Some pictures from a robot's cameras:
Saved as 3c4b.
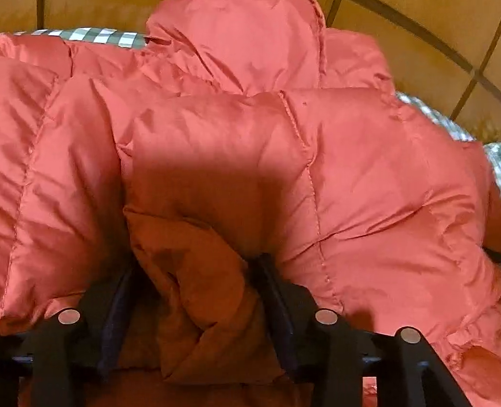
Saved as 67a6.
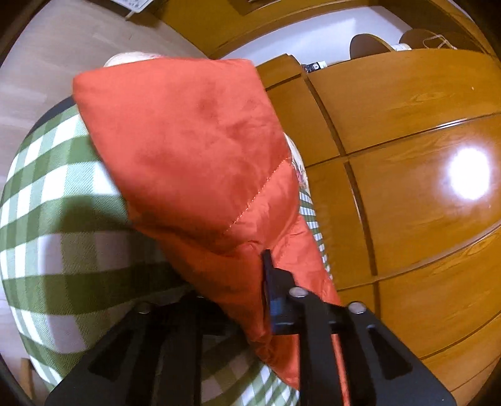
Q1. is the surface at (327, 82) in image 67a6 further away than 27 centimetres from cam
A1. Yes.

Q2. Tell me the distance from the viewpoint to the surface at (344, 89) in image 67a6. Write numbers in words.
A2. Fifty-six centimetres.

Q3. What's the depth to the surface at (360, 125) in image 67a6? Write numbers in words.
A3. Fifty-three centimetres.

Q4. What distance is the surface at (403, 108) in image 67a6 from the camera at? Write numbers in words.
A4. Forty-four centimetres.

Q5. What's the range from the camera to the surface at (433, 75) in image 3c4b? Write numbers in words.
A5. Forty-six centimetres.

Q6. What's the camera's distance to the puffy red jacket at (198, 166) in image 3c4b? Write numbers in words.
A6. Eleven centimetres.

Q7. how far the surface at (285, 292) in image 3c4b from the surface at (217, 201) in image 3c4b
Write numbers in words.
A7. Four centimetres.

